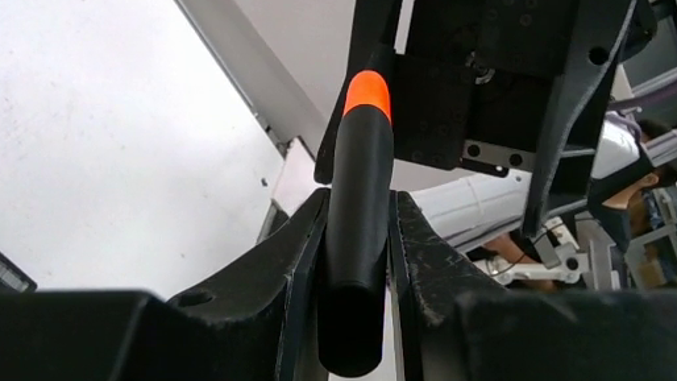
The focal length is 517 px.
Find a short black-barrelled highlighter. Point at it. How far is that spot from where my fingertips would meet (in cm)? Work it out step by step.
Where the fingertips would meet: pixel (362, 199), depth ≈ 14.9 cm
Short black-barrelled highlighter: pixel (357, 216), depth ≈ 10.8 cm
Ahead = object depth − fingertip depth = 10.8 − 14.9 = -4.1 cm
Right of the fingertips ≈ 0.1 cm
Down from the fingertips ≈ -0.1 cm
Distance = √(ahead² + right² + down²) = √((-4.1)² + 0.1² + (-0.1)²) = 4.1 cm
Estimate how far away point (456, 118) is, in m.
0.23
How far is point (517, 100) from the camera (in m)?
0.23
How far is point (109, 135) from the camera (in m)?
0.45
